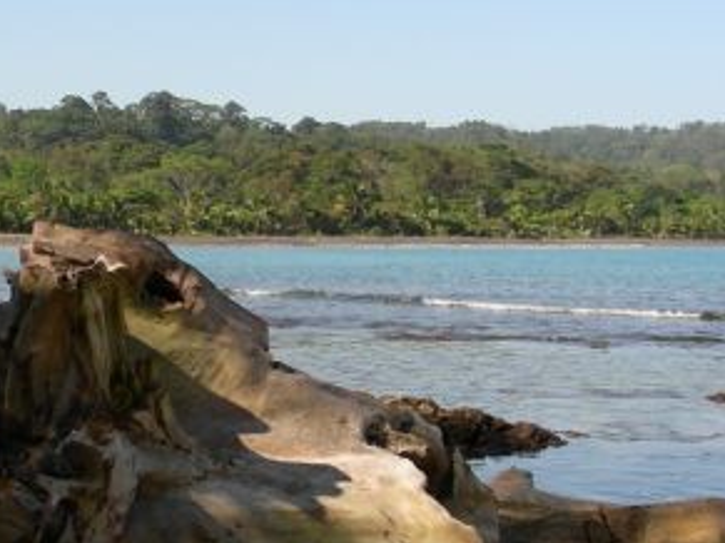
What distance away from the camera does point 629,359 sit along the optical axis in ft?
94.1

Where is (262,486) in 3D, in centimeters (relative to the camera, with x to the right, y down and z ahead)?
(-38, 83, 704)

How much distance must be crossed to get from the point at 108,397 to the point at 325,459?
3.20ft

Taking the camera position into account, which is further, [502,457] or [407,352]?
[407,352]

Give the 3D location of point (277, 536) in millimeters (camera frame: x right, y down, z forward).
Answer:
(-320, 1003, 6907)

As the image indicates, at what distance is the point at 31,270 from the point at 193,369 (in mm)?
1156

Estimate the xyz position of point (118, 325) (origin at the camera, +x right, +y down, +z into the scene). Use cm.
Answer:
(-92, 20, 692)

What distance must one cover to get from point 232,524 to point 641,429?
11.6 m

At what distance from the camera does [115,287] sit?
6850 millimetres

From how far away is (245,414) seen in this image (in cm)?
760

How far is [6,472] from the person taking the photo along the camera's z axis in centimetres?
622

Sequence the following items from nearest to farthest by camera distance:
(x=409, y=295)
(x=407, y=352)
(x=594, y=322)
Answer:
1. (x=407, y=352)
2. (x=594, y=322)
3. (x=409, y=295)

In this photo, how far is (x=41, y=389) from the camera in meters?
6.65

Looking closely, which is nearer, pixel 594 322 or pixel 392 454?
pixel 392 454

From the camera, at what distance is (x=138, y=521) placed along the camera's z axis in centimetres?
666

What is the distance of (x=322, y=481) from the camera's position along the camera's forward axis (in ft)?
23.3

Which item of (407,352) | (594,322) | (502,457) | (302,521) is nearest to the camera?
(302,521)

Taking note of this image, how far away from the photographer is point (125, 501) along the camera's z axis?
21.4 feet

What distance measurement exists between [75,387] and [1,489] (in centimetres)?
67

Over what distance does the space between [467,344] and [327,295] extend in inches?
839

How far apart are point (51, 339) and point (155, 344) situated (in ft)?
3.29

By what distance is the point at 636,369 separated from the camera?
2652cm

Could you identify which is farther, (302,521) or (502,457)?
(502,457)
